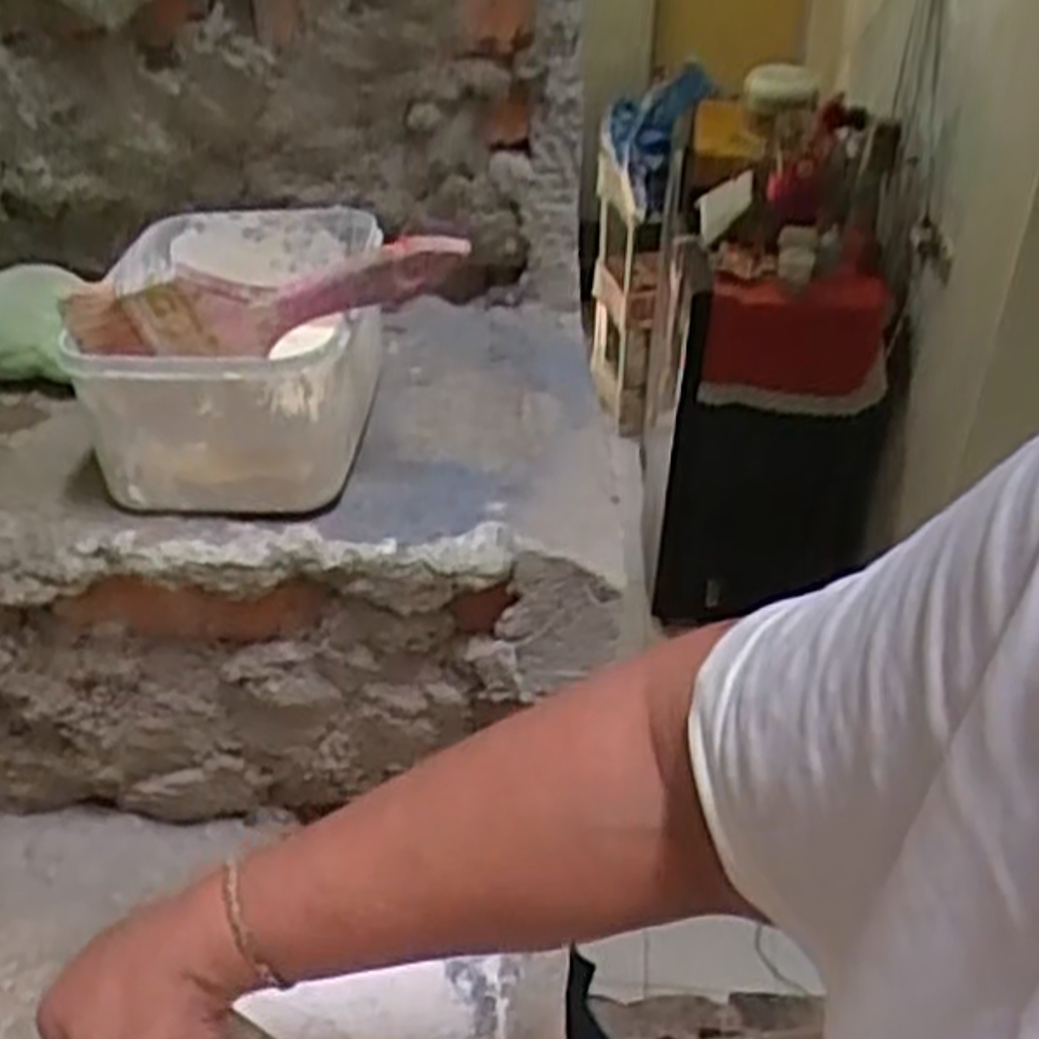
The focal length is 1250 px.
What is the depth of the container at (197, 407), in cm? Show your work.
Edges: (59, 354), (382, 354)
Physical size ≈ 16.8 cm
Size in the image = 382 − 59 = 323 px
Distance from the camera = focal length × physical size ÷ size in the image = 1250 × 16.8 ÷ 323 = 65.0 cm
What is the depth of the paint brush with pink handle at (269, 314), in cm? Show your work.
Edges: (63, 317), (467, 258)
Physical size ≈ 18.9 cm
Size in the image = √((467 − 63)² + (317 − 258)²) = 408 px
Distance from the camera = focal length × physical size ÷ size in the image = 1250 × 18.9 ÷ 408 = 57.9 cm
